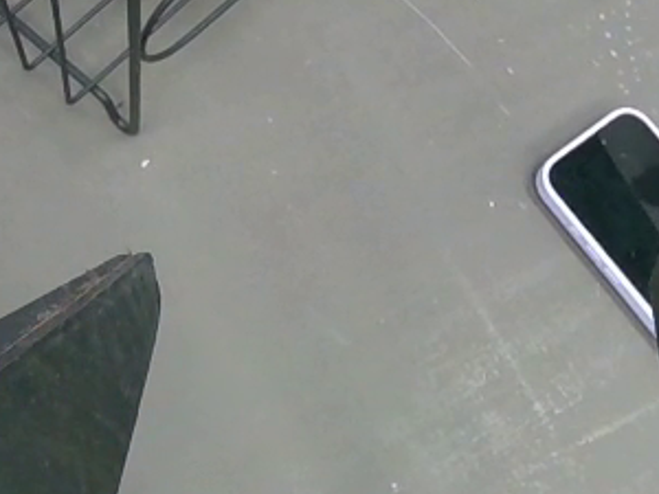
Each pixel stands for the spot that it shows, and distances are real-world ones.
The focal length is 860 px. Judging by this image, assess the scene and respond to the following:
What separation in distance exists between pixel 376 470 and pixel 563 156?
178mm

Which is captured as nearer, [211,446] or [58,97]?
[211,446]

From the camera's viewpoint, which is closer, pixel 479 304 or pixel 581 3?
pixel 479 304

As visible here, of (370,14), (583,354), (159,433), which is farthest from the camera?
(370,14)

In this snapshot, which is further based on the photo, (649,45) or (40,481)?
(649,45)

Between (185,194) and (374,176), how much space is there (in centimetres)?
9.1

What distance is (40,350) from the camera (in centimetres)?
10.8

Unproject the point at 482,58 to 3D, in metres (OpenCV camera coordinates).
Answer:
(0.082, -0.101, 0.449)

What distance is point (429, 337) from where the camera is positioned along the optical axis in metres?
0.40

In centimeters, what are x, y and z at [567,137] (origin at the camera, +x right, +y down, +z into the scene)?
(12.6, -5.8, 44.2)

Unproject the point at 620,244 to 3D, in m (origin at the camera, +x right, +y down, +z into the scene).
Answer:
(0.144, -0.001, 0.416)

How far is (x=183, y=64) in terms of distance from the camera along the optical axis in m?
0.42

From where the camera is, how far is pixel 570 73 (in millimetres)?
454

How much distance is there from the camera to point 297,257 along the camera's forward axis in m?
0.40

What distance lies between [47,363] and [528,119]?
369mm

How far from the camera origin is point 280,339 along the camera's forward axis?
0.39 metres

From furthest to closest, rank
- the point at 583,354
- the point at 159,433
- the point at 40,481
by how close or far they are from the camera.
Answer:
the point at 583,354, the point at 159,433, the point at 40,481

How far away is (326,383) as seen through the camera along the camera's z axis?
1.278 feet

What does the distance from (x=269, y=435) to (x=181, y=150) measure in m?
0.14

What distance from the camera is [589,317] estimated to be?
0.41 metres

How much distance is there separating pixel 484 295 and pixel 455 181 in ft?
0.19

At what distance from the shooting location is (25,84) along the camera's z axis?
41.0 cm

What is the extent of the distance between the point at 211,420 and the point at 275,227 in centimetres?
9.1
